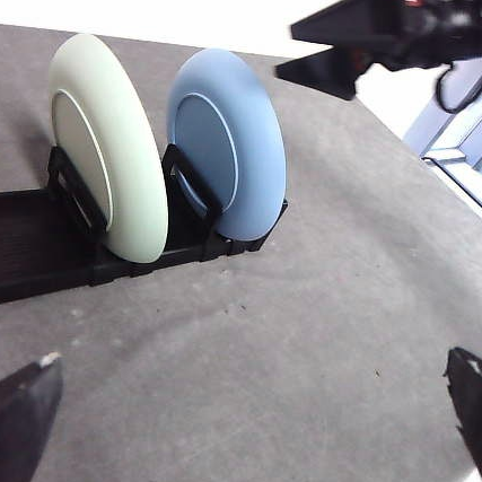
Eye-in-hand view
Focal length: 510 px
What is the current distance between the fingertips and the blue plate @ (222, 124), in inches? Just the number.

14.8

